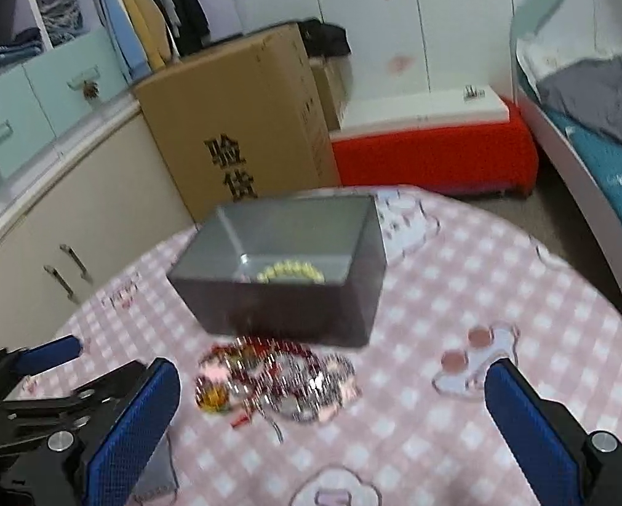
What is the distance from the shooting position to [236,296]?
25.4 centimetres

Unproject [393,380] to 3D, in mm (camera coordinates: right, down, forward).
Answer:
(52, 82, 231)

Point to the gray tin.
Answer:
(282,273)

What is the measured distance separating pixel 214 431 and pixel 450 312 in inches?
7.30

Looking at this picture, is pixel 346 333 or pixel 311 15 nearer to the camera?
pixel 346 333

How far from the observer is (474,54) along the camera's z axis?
1303 mm

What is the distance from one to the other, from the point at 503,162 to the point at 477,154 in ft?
0.364

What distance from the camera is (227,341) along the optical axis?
29.5cm

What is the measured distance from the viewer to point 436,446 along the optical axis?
0.619 feet

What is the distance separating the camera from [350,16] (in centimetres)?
130.9

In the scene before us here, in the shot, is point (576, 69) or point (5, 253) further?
point (576, 69)

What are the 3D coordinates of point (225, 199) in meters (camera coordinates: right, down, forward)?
(-0.263, -0.163, 1.142)

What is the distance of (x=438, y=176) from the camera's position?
134.1cm

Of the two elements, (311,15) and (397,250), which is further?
(311,15)

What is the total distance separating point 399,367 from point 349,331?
0.041 metres

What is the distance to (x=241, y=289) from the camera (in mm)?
246

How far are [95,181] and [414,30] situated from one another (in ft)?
4.185

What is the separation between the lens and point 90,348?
0.334 meters
